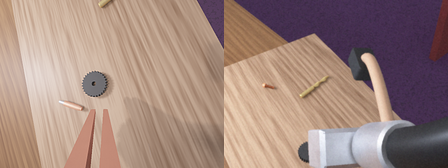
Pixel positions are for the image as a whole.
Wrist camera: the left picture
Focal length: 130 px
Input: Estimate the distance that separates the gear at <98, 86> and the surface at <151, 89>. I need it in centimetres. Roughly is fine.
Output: Somewhere around 8 centimetres.
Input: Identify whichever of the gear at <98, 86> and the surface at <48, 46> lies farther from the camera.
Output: The surface at <48, 46> is farther.
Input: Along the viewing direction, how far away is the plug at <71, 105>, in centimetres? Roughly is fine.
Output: Its depth is about 21 centimetres.
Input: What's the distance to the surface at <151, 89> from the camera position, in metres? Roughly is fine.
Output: Somewhere near 0.20 metres.
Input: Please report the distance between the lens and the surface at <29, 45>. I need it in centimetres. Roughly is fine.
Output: Looks like 26 centimetres.
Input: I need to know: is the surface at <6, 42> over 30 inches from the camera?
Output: no
